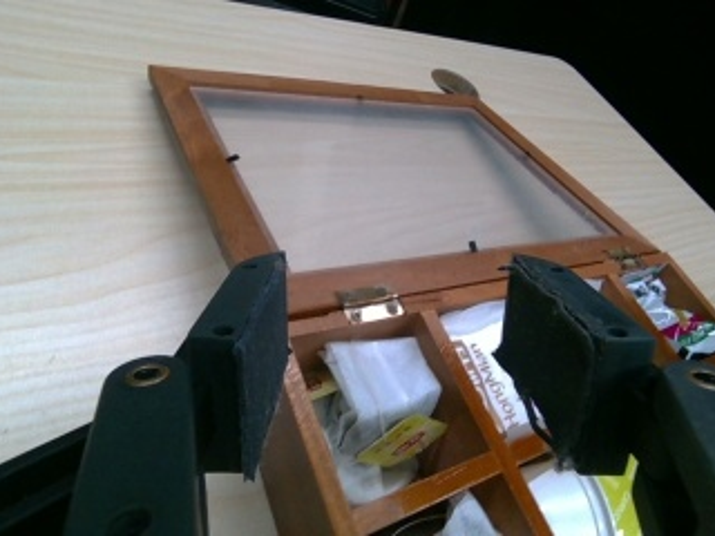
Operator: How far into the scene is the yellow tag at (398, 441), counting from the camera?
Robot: 16.7 centimeters or so.
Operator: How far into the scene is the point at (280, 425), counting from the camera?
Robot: 15.6 centimeters or so.
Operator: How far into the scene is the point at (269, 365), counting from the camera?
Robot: 8.5 centimeters or so.
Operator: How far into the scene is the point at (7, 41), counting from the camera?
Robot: 26.2 centimeters or so.
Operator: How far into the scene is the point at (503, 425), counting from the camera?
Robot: 19.2 centimeters or so.
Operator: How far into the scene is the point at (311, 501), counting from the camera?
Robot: 14.0 centimeters or so.
